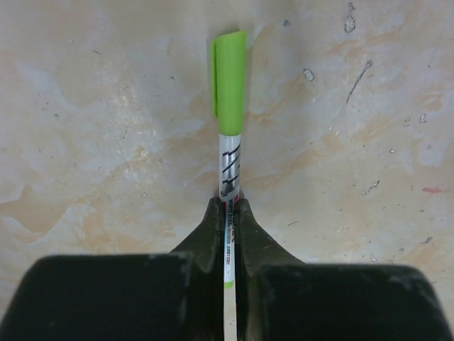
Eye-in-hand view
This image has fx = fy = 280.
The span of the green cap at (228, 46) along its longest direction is 1.6 in.
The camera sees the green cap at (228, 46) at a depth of 4.2 in.
